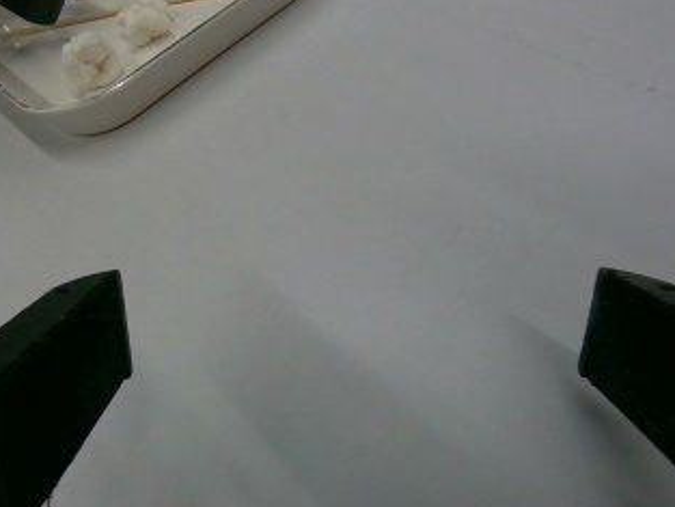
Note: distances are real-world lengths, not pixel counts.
> The spot at pixel x=376, y=443 to the spot at pixel x=492, y=272, how far?
5 centimetres
> distance from camera to the spot at pixel x=492, y=272?
12 centimetres
> What's the depth of the spot at pixel x=59, y=37 in this frame?
22 centimetres
> I want to know how far the spot at pixel x=154, y=354 is from the camera.
12 centimetres
> depth from camera for the spot at pixel x=376, y=443
10 centimetres
